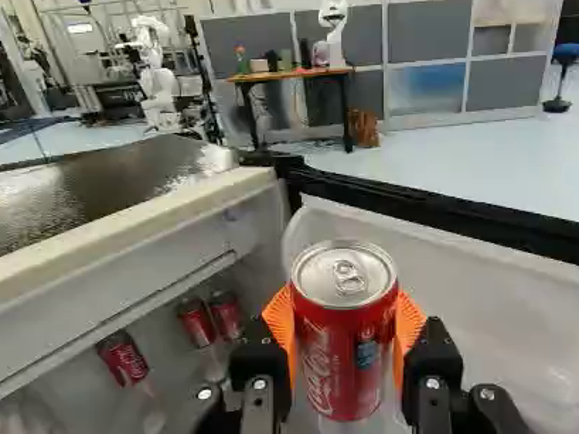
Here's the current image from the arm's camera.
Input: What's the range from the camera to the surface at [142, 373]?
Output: 0.702 metres from the camera.
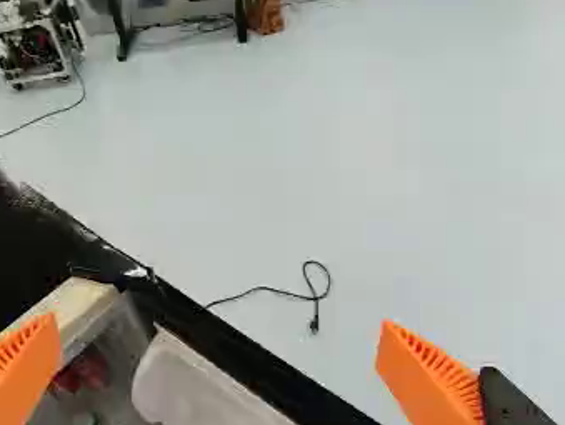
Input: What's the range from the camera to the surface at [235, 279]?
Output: 1.395 metres from the camera.
